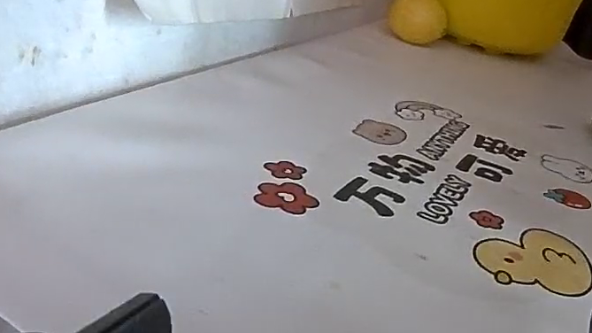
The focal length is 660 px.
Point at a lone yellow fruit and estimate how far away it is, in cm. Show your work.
Position in the image: (417, 17)
Edges: (388, 18), (447, 18)
Size in the image = 447 - 388 = 59 px
Real size ≈ 6.1 cm
Distance = focal length × real size / size in the image = 660 × 6.1 / 59 = 68.2 cm
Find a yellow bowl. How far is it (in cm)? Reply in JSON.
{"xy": [498, 0], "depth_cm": 65.9}
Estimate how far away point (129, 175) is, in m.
0.289
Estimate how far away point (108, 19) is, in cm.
34.8
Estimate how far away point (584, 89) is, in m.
0.662
